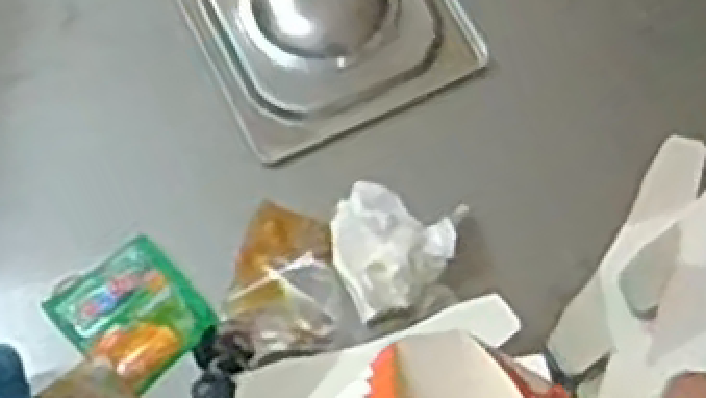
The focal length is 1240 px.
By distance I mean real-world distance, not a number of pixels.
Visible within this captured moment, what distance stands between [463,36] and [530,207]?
12.0 cm

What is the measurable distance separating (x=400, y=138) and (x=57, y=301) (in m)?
0.228

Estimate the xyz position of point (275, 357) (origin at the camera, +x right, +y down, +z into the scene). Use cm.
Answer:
(-4.4, 9.0, 71.5)

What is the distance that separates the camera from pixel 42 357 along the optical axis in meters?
0.745

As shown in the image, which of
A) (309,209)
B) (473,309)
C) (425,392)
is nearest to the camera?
(425,392)

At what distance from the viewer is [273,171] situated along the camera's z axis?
30.58 inches

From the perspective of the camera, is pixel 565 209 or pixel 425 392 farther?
pixel 565 209

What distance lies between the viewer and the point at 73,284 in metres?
0.734

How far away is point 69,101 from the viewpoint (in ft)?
2.661

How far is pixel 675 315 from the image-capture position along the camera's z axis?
2.309 feet

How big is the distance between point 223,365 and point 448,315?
5.17 inches

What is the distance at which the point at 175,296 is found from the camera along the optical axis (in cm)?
73.7

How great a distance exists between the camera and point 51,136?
804 mm

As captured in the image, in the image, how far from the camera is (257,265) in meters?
0.749

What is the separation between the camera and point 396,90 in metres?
0.787

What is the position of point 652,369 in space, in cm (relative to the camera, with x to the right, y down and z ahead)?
(16.9, 9.7, 69.5)

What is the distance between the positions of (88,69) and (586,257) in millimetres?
343

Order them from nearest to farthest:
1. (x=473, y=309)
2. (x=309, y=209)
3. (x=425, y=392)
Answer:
(x=425, y=392), (x=473, y=309), (x=309, y=209)

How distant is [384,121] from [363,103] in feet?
0.060

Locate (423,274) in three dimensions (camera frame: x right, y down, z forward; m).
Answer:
(0.040, 0.043, 0.707)

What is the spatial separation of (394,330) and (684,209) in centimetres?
18.3

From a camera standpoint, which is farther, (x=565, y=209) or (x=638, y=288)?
(x=565, y=209)

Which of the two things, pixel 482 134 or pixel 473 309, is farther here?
pixel 482 134
